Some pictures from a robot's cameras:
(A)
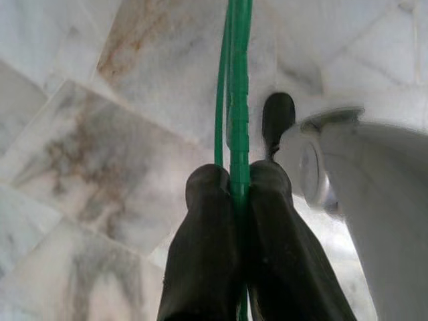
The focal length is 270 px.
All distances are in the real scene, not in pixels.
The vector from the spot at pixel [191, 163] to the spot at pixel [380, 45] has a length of 0.474 metres.
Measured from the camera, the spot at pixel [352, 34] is 0.546 metres away.
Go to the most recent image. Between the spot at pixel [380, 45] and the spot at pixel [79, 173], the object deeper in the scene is the spot at pixel [79, 173].
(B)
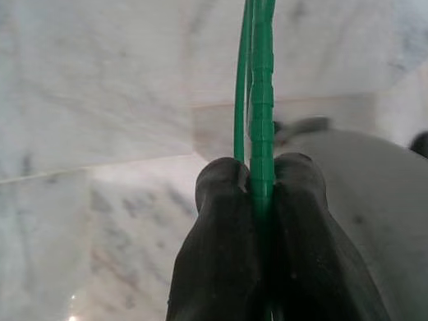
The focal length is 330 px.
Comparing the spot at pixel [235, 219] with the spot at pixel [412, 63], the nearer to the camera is the spot at pixel [235, 219].
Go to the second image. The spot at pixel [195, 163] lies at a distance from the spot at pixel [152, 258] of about 0.215 metres.
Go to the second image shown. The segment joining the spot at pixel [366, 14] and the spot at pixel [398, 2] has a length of 0.055 metres.
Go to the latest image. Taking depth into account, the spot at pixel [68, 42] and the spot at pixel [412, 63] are 0.629 metres apart.
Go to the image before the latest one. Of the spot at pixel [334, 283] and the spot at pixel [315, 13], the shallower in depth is the spot at pixel [334, 283].
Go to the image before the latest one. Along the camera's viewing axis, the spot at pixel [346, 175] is 0.189 metres out.
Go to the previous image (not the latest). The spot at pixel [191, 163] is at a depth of 0.639 metres.
